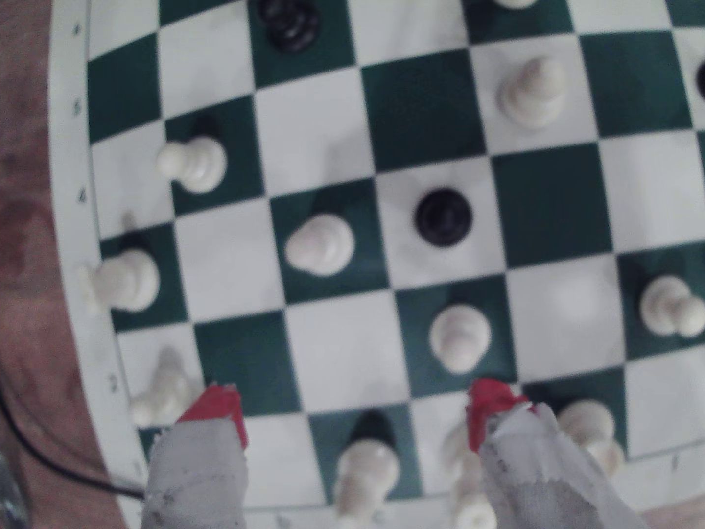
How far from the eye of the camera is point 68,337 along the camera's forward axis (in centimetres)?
22.7

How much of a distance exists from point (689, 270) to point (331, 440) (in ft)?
0.456

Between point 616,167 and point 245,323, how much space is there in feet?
0.452

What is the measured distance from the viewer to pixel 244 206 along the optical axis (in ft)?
0.678

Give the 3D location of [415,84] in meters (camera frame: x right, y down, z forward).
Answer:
(0.020, -0.060, 0.192)

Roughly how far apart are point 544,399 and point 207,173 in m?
0.138

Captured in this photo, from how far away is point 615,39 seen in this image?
6.99 inches

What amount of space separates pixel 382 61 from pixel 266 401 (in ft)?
0.412

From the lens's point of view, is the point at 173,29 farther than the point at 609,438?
Yes

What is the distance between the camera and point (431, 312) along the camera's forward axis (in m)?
0.198

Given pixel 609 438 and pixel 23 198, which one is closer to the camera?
pixel 609 438

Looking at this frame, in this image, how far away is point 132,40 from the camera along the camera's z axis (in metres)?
0.210

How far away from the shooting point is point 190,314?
0.703 ft

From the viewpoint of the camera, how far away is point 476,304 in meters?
0.195

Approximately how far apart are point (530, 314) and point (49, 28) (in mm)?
241

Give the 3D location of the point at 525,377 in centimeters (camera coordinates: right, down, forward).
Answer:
(5.7, 3.8, 19.3)

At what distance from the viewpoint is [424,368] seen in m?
0.200

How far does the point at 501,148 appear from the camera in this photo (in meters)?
0.189

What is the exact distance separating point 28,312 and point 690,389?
27.3cm

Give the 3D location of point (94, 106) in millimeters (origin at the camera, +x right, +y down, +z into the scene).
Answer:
(-108, -65, 216)

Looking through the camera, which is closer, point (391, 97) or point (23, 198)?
point (391, 97)
